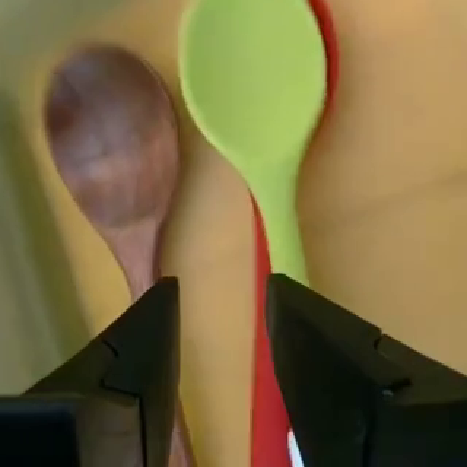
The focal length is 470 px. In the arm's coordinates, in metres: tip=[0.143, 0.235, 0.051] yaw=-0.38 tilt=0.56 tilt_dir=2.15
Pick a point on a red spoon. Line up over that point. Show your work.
Red spoon: pixel (259, 257)
Spot straight below the gripper: (273, 263)
Offset right in the image ≈ -0.009 m
Offset up in the image ≈ -0.001 m
Image right, in the arm's axes = (cos(yaw), sin(yaw)) = (cos(-0.38), sin(-0.38)) = (0.929, -0.371)
Image up, in the arm's axes = (-sin(yaw), cos(yaw)) = (0.371, 0.929)
Move = offset right * image right + offset up * image up = -0.009 * (0.929, -0.371) + (-0.001) * (0.371, 0.929) = (-0.009, 0.002) m
Goal = tip + move = (0.143, 0.235) + (-0.009, 0.002) = (0.134, 0.237) m
Length of the move = sqrt((-0.009)^2 + 0.002^2) = 0.009 m
Lined up before the move (within 0.02 m)? 0.009 < 0.02, so yes
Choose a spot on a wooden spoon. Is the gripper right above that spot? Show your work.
Wooden spoon: pixel (118, 146)
Spot straight below the gripper: (273, 263)
Offset right in the image ≈ -0.063 m
Offset up in the image ≈ 0.041 m
Image right, in the arm's axes = (cos(yaw), sin(yaw)) = (cos(-0.38), sin(-0.38)) = (0.929, -0.371)
Image up, in the arm's axes = (-sin(yaw), cos(yaw)) = (0.371, 0.929)
Move = offset right * image right + offset up * image up = -0.063 * (0.929, -0.371) + 0.041 * (0.371, 0.929) = (-0.043, 0.061) m
Goal = tip + move = (0.143, 0.235) + (-0.043, 0.061) = (0.100, 0.296) m
Length of the move = sqrt((-0.043)^2 + 0.061^2) = 0.075 m
Lined up (within 0.02 m)? 0.075 >= 0.02, so no
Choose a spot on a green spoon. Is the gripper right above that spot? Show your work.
Green spoon: pixel (257, 80)
Spot straight below the gripper: (273, 263)
Offset right in the image ≈ -0.006 m
Offset up in the image ≈ 0.059 m
Image right, in the arm's axes = (cos(yaw), sin(yaw)) = (cos(-0.38), sin(-0.38)) = (0.929, -0.371)
Image up, in the arm's axes = (-sin(yaw), cos(yaw)) = (0.371, 0.929)
Move = offset right * image right + offset up * image up = -0.006 * (0.929, -0.371) + 0.059 * (0.371, 0.929) = (0.016, 0.057) m
Goal = tip + move = (0.143, 0.235) + (0.016, 0.057) = (0.159, 0.292) m
Length of the move = sqrt(0.016^2 + 0.057^2) = 0.059 m
Lined up (within 0.02 m)? 0.059 >= 0.02, so no
